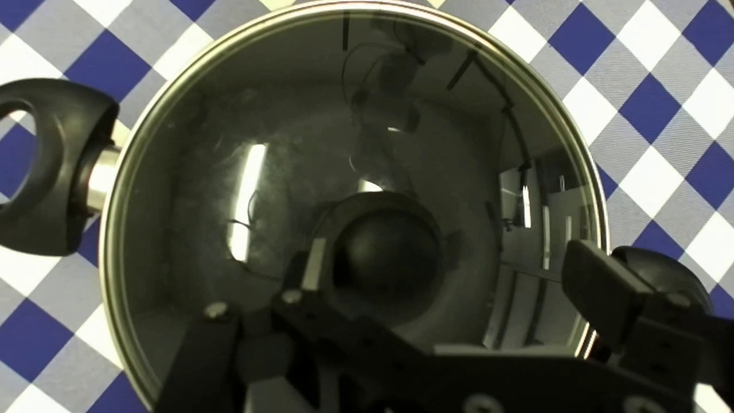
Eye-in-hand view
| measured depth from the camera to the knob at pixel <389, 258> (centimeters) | 16 |
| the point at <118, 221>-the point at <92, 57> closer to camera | point at <118, 221> |
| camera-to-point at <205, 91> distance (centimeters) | 21 |
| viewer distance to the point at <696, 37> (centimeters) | 35 |
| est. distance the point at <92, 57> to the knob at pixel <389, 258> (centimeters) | 27 |
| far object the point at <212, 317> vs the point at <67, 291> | point at <67, 291> |
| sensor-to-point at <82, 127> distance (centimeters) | 20 |
